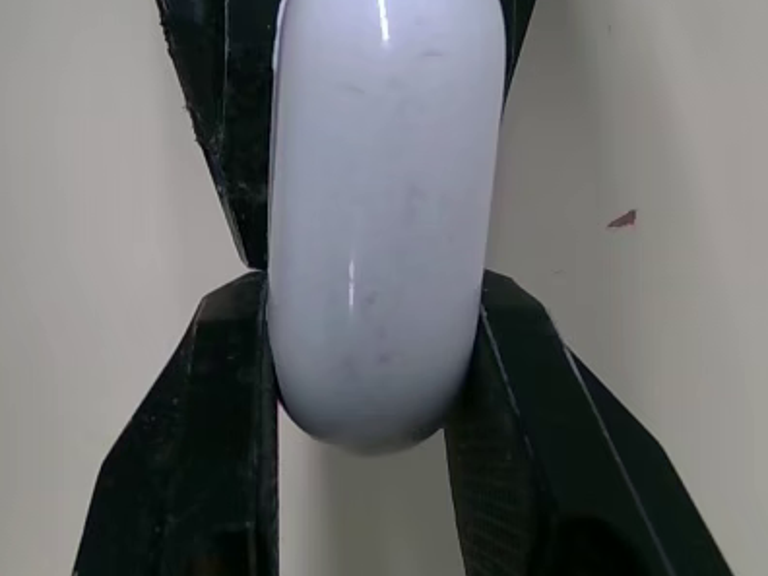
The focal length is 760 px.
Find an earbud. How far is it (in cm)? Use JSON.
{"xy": [392, 37], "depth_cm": 6.6}
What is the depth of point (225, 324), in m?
0.076
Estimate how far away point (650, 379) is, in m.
0.151
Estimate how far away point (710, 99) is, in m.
0.166
